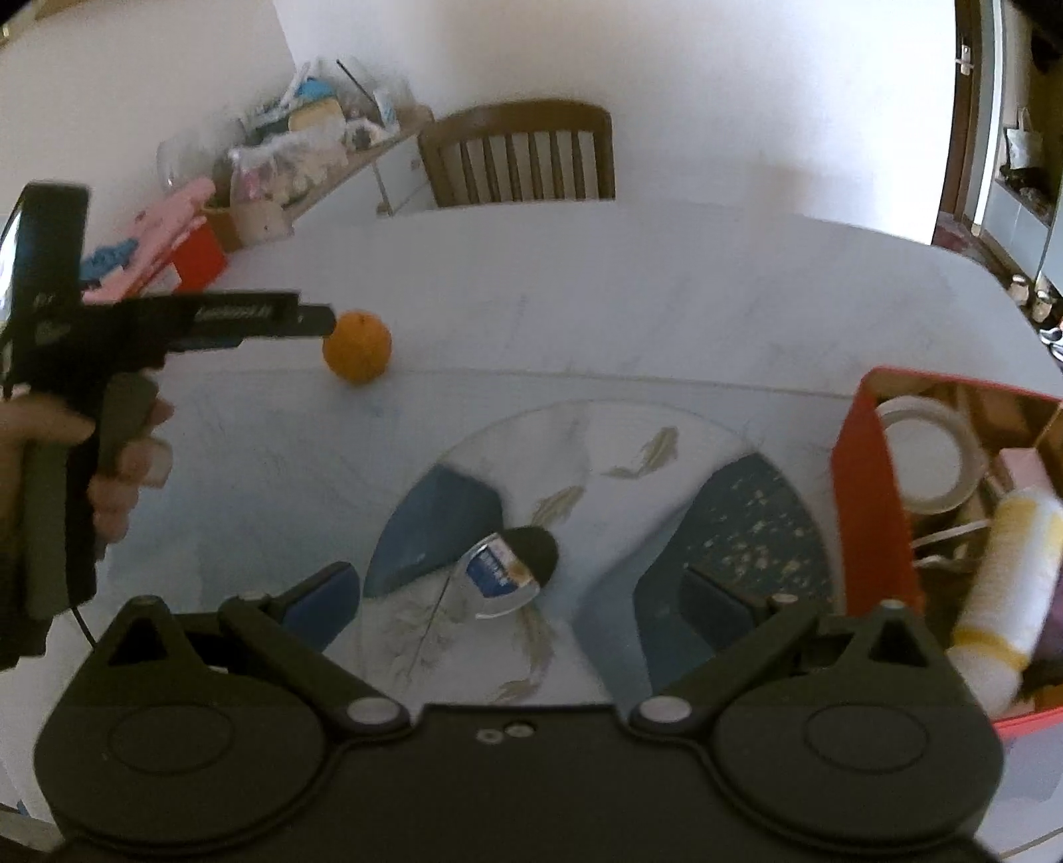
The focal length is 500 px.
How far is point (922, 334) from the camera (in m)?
0.295
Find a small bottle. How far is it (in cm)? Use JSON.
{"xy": [512, 568], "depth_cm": 22.8}
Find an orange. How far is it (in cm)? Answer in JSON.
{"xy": [357, 346], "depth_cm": 33.9}
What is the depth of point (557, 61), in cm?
83.3
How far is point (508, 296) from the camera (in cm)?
40.5
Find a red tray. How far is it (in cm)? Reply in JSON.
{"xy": [864, 478], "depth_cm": 19.4}
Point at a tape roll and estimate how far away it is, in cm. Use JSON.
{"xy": [927, 455], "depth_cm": 19.1}
